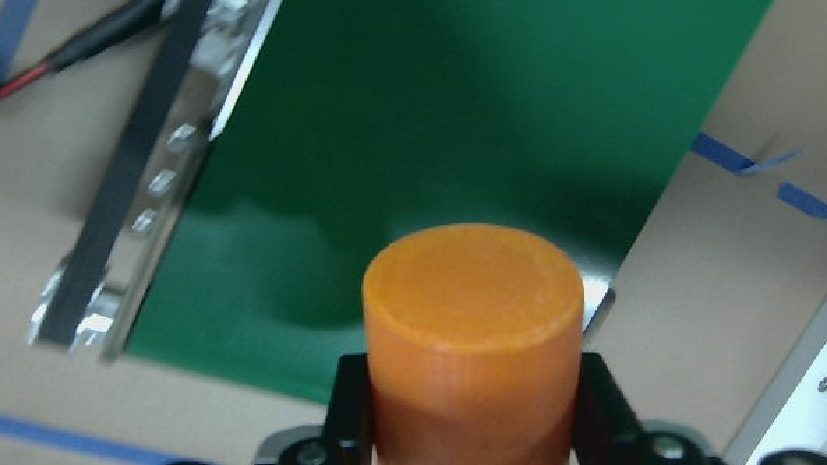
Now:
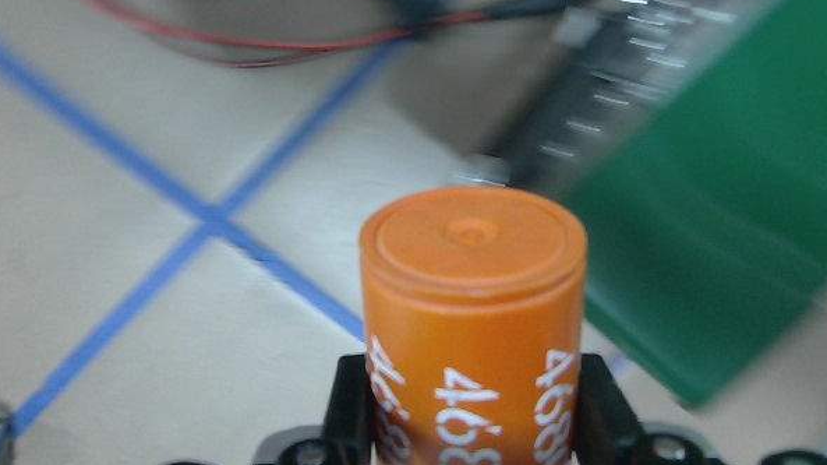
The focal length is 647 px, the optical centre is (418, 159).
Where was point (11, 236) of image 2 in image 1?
out of view
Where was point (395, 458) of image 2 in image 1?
moved
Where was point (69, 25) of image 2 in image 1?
out of view
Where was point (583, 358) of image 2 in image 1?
on the gripper
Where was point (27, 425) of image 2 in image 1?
out of view
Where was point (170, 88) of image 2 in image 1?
out of view
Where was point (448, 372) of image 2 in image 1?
out of view
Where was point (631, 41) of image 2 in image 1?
[191, 51]
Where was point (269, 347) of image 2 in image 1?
out of view
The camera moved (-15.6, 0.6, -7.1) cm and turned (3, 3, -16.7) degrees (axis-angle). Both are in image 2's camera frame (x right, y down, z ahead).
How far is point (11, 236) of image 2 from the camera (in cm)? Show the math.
In image 1: out of view, so can't triangulate
Depth by eye ≈ 28.7 cm
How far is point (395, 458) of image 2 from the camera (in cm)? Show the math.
In image 1: it moved, so can't triangulate
Depth by eye ≈ 14.0 cm
